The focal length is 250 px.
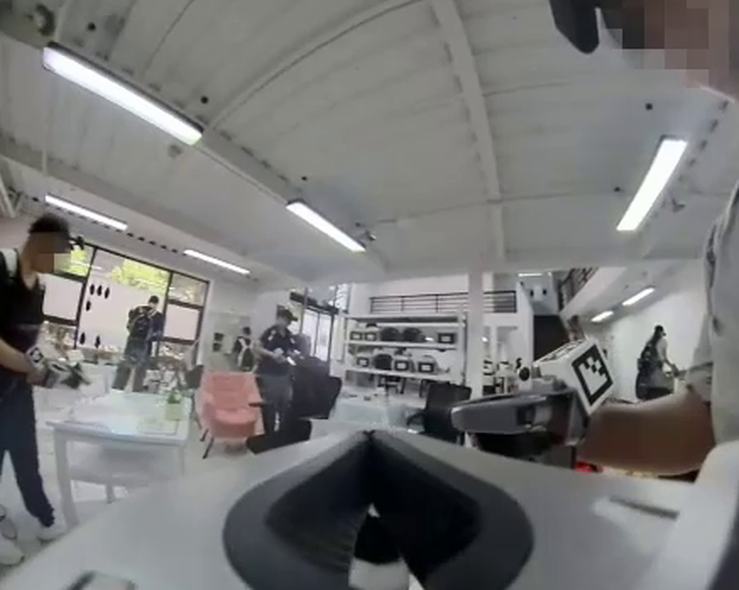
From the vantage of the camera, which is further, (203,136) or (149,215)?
(149,215)

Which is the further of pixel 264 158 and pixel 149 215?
pixel 149 215

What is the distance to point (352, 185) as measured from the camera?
2.54 metres

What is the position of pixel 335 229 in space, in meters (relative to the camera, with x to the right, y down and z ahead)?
(-0.365, -0.723, 2.712)

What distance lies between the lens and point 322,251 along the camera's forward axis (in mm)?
4239

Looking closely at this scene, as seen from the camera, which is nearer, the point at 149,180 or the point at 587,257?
the point at 149,180

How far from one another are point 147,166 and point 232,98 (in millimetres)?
1504

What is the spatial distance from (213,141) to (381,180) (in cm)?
158.9

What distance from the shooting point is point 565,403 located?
0.733 ft

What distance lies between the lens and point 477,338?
3587mm

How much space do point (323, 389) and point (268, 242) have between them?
2.83 metres

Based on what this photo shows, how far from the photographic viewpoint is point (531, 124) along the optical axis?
1533mm

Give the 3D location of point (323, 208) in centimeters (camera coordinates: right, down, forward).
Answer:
(-55.5, -106.6, 301.5)

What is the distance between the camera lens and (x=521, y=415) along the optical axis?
0.726ft

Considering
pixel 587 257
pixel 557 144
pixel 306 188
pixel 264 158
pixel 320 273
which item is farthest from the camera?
pixel 320 273

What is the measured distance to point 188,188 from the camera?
2.54 m

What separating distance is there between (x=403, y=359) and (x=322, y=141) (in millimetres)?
2992

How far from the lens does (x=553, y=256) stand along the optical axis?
10.789 ft

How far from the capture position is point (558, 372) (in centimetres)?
23.7

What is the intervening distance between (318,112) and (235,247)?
302.1 cm

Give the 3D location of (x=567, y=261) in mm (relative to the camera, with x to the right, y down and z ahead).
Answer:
(2888, -521, 3184)

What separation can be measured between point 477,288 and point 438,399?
6.464 ft

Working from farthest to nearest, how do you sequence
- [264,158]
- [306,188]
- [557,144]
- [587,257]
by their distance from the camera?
[587,257] → [306,188] → [264,158] → [557,144]
